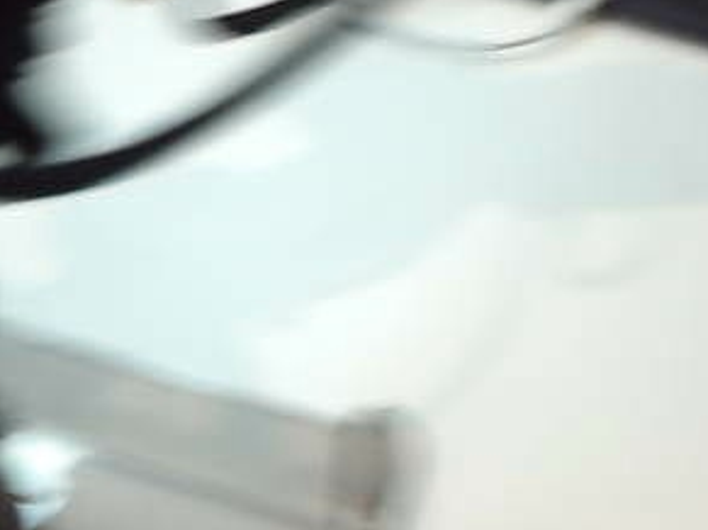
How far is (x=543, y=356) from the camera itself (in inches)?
15.29

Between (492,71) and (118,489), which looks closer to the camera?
(118,489)

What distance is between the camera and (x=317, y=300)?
0.41 metres

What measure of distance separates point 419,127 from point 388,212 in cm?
5.3

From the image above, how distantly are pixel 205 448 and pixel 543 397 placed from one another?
0.380 feet

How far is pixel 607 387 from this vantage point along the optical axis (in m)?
0.38

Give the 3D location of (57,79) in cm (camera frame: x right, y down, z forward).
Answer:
(-13.3, -8.3, 49.4)

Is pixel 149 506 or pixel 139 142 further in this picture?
pixel 139 142

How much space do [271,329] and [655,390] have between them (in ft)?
0.45

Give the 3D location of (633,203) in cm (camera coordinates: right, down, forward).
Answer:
(11.0, -2.4, 44.0)

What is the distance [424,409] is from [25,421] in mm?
134

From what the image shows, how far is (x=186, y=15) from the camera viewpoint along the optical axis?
525mm

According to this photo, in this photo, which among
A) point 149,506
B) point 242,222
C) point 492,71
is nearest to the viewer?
point 149,506

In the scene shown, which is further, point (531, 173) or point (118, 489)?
point (531, 173)

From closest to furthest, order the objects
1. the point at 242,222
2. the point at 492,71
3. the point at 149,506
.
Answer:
the point at 149,506
the point at 242,222
the point at 492,71

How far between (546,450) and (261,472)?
0.09 meters

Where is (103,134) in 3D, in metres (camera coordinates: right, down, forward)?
(-0.106, -0.055, 0.469)

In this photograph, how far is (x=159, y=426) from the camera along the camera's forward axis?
0.36 m

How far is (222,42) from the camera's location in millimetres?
511

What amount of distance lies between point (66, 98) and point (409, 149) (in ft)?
0.50

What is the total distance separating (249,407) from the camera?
36.6cm

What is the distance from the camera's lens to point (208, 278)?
413 mm

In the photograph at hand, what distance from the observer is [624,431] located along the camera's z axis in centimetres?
36.8
